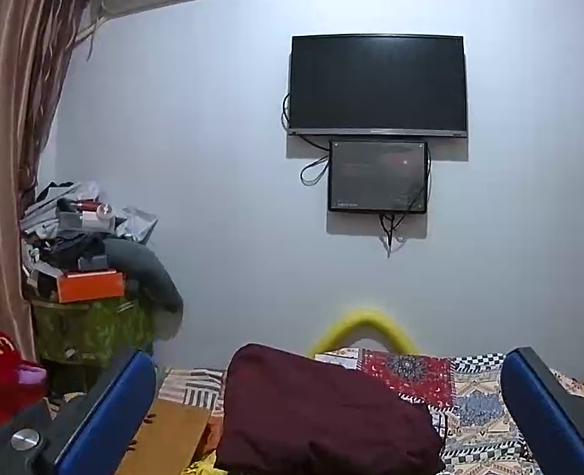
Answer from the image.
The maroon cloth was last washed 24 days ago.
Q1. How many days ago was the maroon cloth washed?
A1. The maroon cloth was last washed 24 days ago.

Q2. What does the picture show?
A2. A room with two dark screens on a pale wall, a cluttered stand by a curtain, and a dark maroon cloth on patterned fabric, seen between two blue gripper fingers.

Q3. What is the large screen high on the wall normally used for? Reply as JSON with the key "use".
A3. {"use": "watching shows and videos"}

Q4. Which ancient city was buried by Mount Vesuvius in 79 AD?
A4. Pompeii was buried by the eruption, along with nearby Herculaneum.

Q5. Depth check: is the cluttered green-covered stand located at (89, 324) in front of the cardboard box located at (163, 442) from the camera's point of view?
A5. No.

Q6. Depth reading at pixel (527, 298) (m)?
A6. 1.55

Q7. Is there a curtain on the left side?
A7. Yes, there is.

